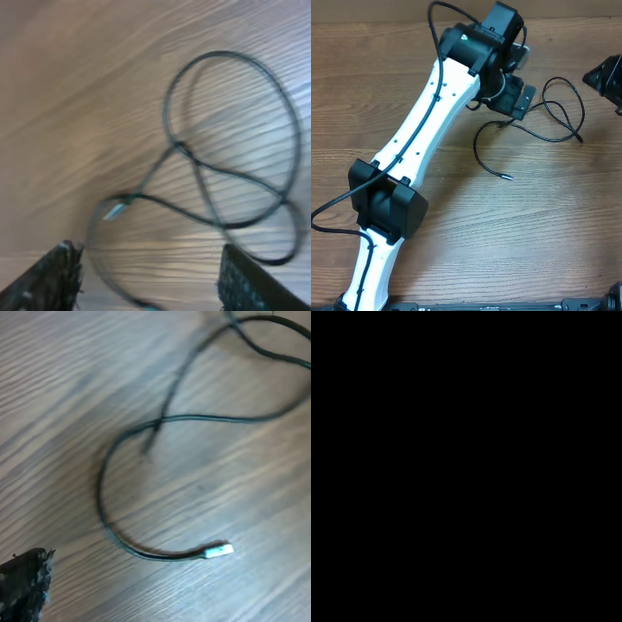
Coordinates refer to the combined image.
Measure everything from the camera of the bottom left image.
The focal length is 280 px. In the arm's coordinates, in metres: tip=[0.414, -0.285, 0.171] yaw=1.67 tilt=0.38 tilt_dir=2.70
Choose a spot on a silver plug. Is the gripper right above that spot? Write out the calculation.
Silver plug: pixel (219, 550)
Where the gripper would land: (152, 477)
Error right in the picture ≈ 0.068 m
Error up in the picture ≈ -0.079 m
Picture right, in the arm's axes = (cos(yaw), sin(yaw)) = (cos(1.67), sin(1.67)) = (-0.099, 0.995)
Picture up, in the arm's axes = (-sin(yaw), cos(yaw)) = (-0.995, -0.099)
Move = error right * picture right + error up * picture up = 0.068 * (-0.099, 0.995) + (-0.079) * (-0.995, -0.099) = (0.072, 0.075) m
Target = tip + move = (0.414, -0.285) + (0.072, 0.075) = (0.486, -0.210) m
Distance to move = sqrt(0.072^2 + 0.075^2) = 0.104 m
Lined up (within 0.02 m)? 0.104 >= 0.02, so no
